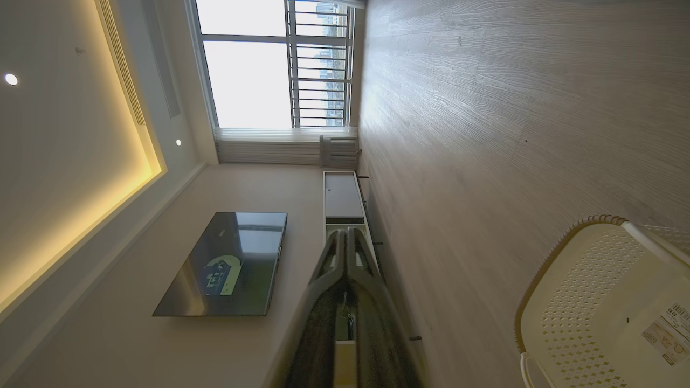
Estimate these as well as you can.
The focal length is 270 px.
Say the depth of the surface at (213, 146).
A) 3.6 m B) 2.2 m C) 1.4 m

A

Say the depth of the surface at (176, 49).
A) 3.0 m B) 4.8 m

A

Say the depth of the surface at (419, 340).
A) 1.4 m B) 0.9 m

A

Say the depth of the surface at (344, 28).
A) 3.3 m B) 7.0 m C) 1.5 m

A

